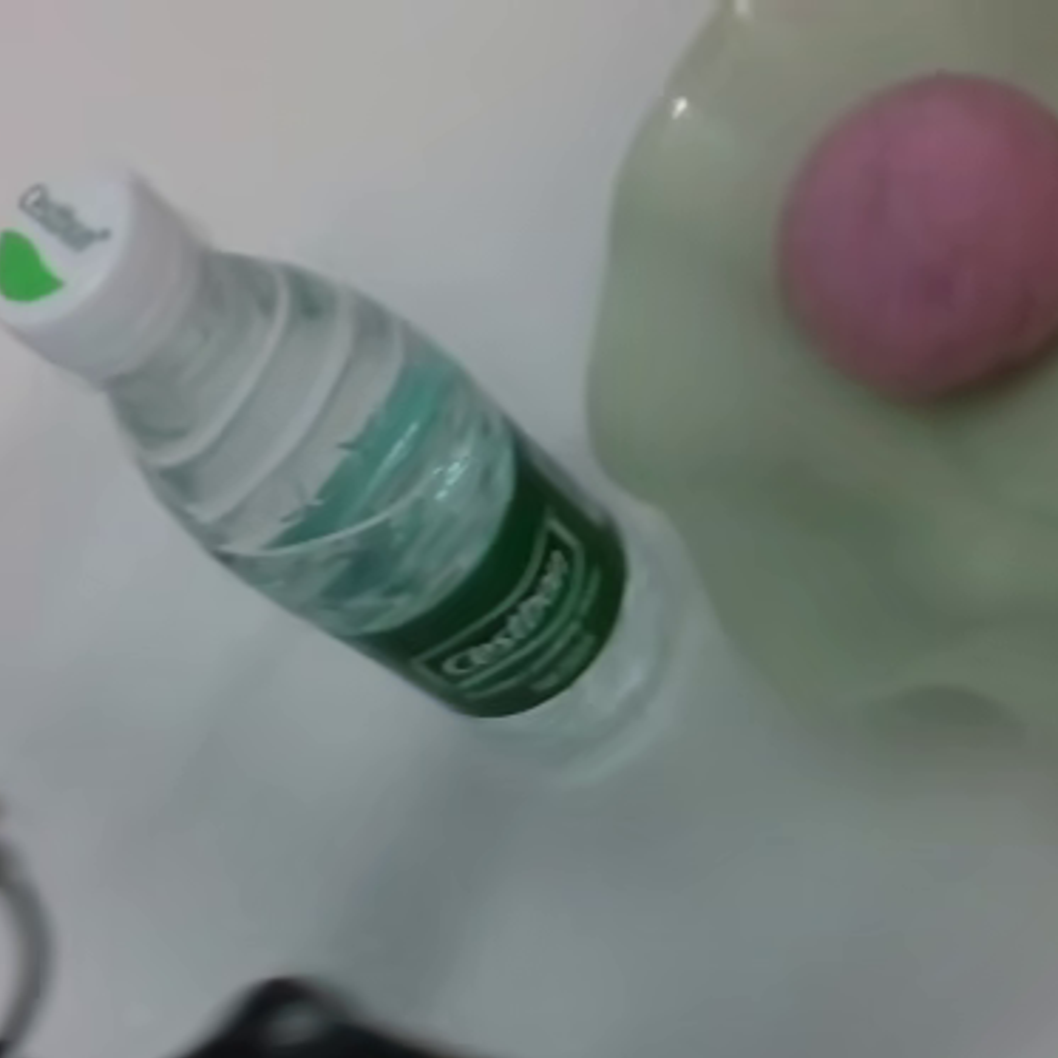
- width of the bottle in scene: 58 millimetres
- camera range to the peach: 344 millimetres
